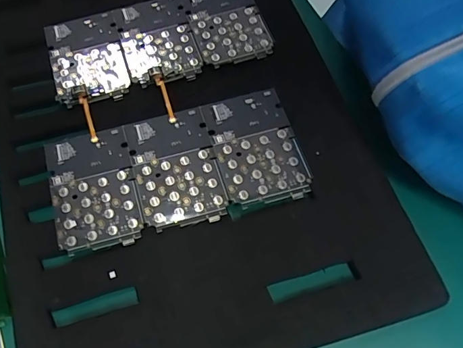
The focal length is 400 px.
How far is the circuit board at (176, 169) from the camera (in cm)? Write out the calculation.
Edge pixels: (162, 116), (190, 224)
Physical size ≈ 7.4 cm
Size in pixels = sqrt((190 - 162)^2 + (224 - 116)^2) = 112 px
Distance = focal length * physical size / size in pixels = 400 * 7.4 / 112 = 26.4 cm
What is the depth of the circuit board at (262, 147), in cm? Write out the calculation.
Edge pixels: (244, 95), (275, 201)
Physical size ≈ 7.5 cm
Size in pixels = sqrt((275 - 244)^2 + (201 - 95)^2) = 110 px
Distance = focal length * physical size / size in pixels = 400 * 7.5 / 110 = 27.3 cm
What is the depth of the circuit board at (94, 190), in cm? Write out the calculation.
Edge pixels: (82, 134), (104, 247)
Physical size ≈ 7.6 cm
Size in pixels = sqrt((104 - 82)^2 + (247 - 134)^2) = 115 px
Distance = focal length * physical size / size in pixels = 400 * 7.6 / 115 = 26.4 cm
